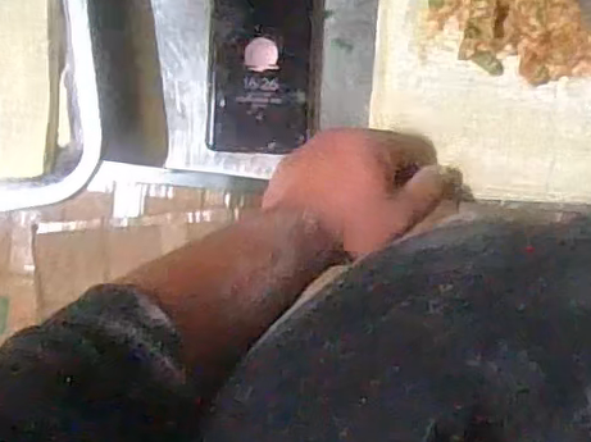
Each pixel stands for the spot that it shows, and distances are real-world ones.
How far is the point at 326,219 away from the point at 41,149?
208 mm

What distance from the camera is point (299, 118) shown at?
21.84 inches

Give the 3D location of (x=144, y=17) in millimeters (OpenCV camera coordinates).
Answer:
(-110, -150, 562)

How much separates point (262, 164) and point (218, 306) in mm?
182

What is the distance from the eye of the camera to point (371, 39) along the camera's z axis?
1.809 ft

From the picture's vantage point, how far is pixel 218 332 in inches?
15.12

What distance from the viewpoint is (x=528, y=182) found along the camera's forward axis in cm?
54.5

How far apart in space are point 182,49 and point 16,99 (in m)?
0.12

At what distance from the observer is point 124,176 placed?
541 mm

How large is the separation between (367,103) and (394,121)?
2.5 centimetres

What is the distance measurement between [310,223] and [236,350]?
11.1cm

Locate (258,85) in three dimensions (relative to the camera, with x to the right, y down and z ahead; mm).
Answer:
(-26, -99, 552)

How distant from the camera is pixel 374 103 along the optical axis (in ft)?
1.80

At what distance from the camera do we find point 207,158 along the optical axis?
0.56m

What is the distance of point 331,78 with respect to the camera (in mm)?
553

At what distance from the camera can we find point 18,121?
0.54 metres

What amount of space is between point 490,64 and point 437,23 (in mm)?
47

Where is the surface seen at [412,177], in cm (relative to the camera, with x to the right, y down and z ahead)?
(7.8, -2.9, 50.6)
